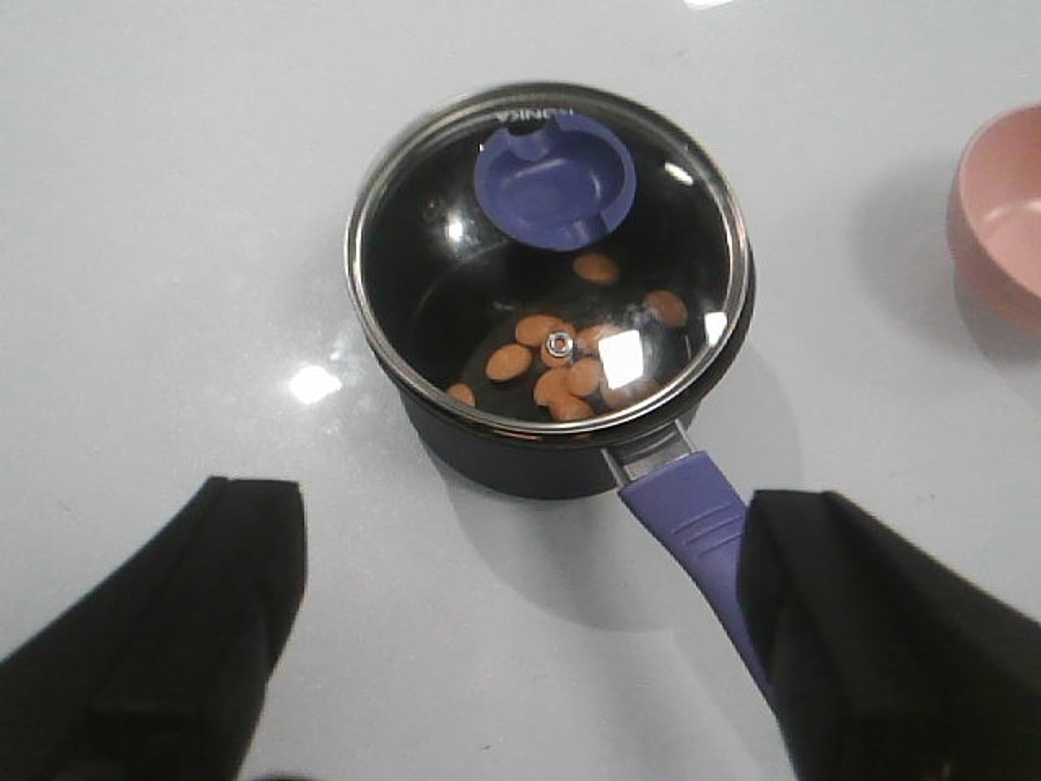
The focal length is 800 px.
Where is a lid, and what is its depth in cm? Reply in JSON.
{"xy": [508, 326], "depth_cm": 40.4}
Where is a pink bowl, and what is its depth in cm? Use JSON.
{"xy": [996, 194], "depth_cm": 44.6}
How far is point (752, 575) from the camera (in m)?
0.104
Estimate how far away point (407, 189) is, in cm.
36.3
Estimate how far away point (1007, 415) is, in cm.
40.0
